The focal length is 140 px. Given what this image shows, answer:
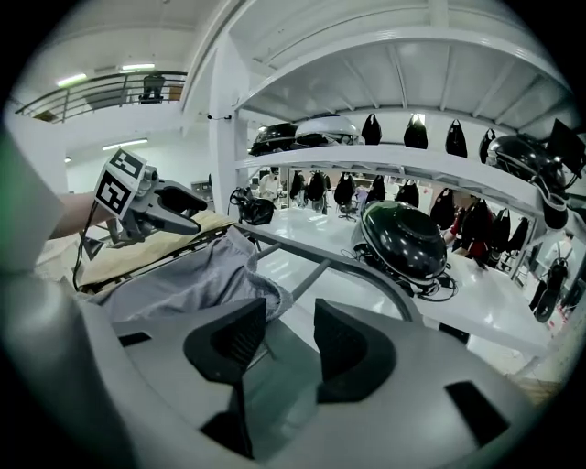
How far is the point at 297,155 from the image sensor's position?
52.2 cm

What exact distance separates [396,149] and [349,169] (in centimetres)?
69.9

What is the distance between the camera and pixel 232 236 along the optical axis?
0.298 m

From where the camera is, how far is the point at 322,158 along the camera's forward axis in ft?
1.478

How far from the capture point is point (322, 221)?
1.050 meters

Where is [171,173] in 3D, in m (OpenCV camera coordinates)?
(-3.458, -1.639, 3.055)

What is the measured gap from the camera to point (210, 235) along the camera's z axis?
0.355m

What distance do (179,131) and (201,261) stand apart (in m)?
4.928

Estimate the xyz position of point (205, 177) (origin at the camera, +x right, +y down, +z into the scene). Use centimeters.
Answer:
(-274.7, -169.3, 380.7)

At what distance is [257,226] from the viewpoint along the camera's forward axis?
91.3cm

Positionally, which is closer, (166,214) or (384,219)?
(166,214)

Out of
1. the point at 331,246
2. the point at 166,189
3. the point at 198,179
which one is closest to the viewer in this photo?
the point at 166,189

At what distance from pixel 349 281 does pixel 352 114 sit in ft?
3.583

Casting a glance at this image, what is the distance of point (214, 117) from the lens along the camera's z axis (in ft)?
2.533

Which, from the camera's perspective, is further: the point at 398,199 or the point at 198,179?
the point at 198,179

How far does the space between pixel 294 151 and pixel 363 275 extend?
1.730 ft

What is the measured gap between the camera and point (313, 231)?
86.0 centimetres
